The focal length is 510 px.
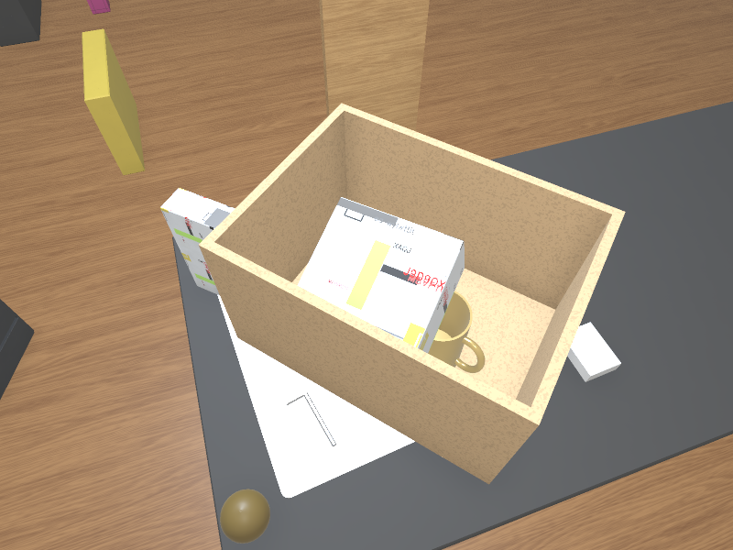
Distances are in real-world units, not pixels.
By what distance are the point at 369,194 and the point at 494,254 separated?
0.714ft

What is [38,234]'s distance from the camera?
185.1cm

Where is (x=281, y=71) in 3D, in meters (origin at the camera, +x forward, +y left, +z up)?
(2.442, 0.407, 0.975)

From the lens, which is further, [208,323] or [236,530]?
[208,323]

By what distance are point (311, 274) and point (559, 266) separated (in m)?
0.359

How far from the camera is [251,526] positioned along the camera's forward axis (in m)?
0.561

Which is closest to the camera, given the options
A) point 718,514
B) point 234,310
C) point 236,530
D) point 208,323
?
point 236,530

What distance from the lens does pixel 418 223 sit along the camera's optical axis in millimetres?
803

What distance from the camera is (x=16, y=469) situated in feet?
4.514

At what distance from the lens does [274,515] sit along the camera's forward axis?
0.613 m

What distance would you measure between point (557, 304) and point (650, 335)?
142mm

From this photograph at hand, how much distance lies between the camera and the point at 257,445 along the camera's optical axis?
66.1 cm

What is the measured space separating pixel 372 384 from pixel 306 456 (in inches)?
5.68

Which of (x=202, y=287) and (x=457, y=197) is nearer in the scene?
(x=457, y=197)

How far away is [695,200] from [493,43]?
1.978 meters

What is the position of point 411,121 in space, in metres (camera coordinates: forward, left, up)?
(2.072, -0.185, 0.626)

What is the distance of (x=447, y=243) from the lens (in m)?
0.552

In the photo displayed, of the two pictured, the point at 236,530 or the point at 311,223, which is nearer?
the point at 236,530

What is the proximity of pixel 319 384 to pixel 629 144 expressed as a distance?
0.777 metres

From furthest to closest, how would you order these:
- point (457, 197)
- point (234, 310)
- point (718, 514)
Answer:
point (718, 514), point (457, 197), point (234, 310)

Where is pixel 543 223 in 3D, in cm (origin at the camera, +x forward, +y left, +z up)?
(66.8, -23.3, 6.8)

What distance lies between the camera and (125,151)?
194.3 cm

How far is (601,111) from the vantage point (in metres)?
2.284
